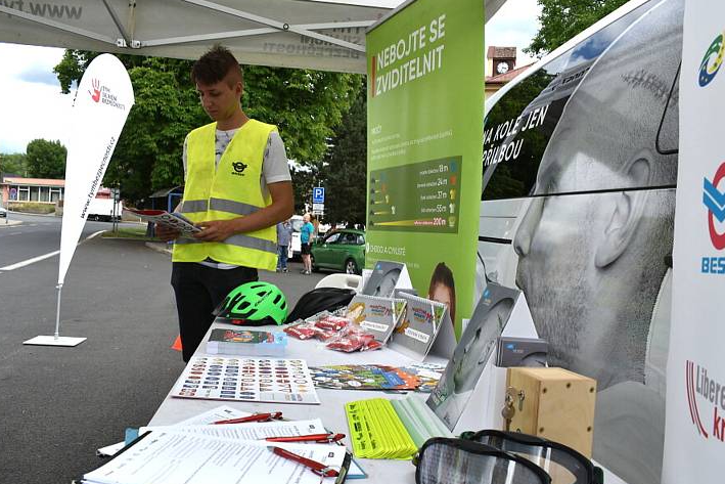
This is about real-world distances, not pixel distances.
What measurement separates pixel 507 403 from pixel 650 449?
82 cm

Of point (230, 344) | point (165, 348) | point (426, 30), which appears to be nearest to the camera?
point (230, 344)

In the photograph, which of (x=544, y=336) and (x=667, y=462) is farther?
(x=544, y=336)

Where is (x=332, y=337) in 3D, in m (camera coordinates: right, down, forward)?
(-0.12, 0.38, 2.65)

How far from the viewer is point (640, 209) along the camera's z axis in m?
2.14

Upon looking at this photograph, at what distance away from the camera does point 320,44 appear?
5.01 metres

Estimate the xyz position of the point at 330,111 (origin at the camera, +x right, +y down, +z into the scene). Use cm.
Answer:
(-107, -441, 2253)

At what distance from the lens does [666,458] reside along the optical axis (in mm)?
1173

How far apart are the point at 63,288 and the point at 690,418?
1272 centimetres

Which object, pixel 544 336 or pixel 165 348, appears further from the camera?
pixel 165 348

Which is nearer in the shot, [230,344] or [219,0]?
[230,344]

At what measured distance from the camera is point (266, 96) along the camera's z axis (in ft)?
67.0

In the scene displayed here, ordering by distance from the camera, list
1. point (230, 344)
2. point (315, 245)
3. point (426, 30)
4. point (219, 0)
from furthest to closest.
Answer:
point (315, 245) > point (219, 0) > point (426, 30) > point (230, 344)

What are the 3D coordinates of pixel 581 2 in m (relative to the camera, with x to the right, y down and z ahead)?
(8.77, -9.59, 26.78)

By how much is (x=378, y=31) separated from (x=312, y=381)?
2.64 metres

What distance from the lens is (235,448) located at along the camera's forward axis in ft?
4.20

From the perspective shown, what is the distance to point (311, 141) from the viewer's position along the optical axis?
73.3ft

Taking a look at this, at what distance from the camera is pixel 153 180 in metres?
23.0

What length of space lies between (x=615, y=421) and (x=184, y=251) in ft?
6.18

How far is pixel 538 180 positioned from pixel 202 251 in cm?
156

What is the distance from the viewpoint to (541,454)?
3.77 feet

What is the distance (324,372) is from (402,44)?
7.18ft

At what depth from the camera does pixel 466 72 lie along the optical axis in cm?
298
